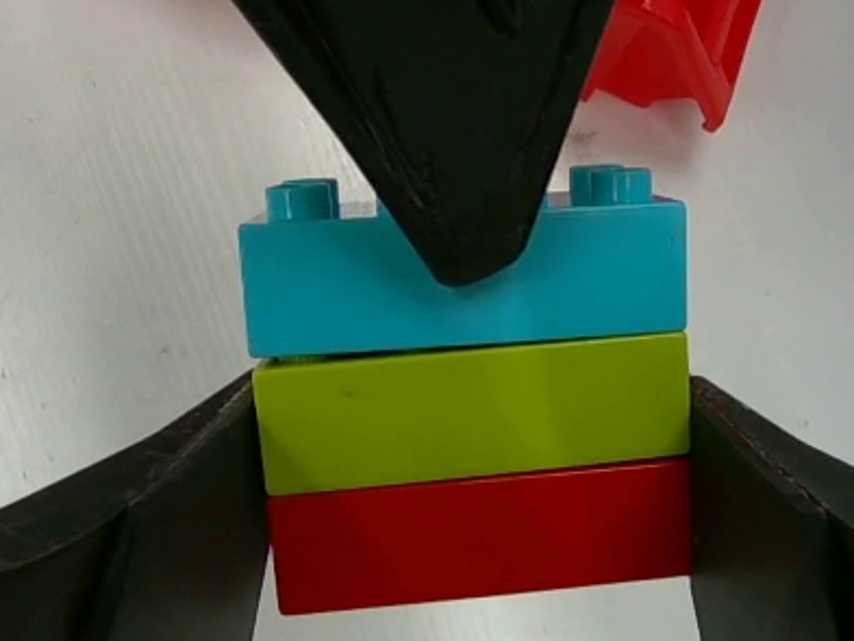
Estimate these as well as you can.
**Question:** A caption banner slides in from one edge of the photo. From which edge, bottom or top, must it come to cover the red lego at (609, 524) before the teal lego at (335, 285)?
**Answer:** bottom

**Question:** Dragging the mouse pointer from the teal lego at (335, 285) to the red lego at (609, 524) in this image, which way would it move, right or left?
**Answer:** right

**Question:** If the red lego at (609, 524) slid into the teal lego at (335, 285), which way would the teal lego at (335, 285) get knocked from the camera's view, right or left?
**Answer:** left

**Question:** If you scatter-plot the objects' pixel coordinates on matplotlib's default y-up axes without inverting them, which of the teal lego at (335, 285) or the red lego at (609, 524) is plotted higher?
**Answer:** the red lego

